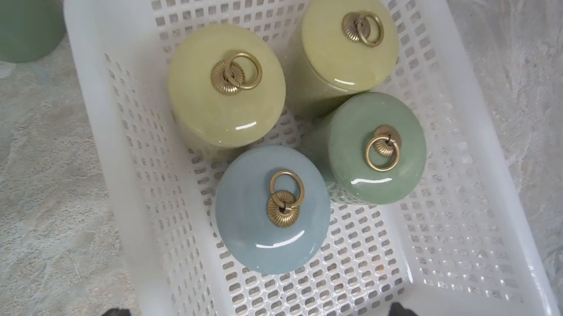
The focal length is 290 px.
### If the grey-blue tea canister at pixel <271, 210> were in the middle of the frame, which direction, left or right, would the camera turn to put the green canister at pixel <366, 149> there instead?
right

### The green canister at pixel <366, 149> is not as close as the grey-blue tea canister at pixel <271, 210> to which side edge of the photo, right or left?
left

### If the image is revealed gradually from the bottom up, which of the green canister at pixel <366, 149> or the grey-blue tea canister at pixel <271, 210> appears last?
the green canister

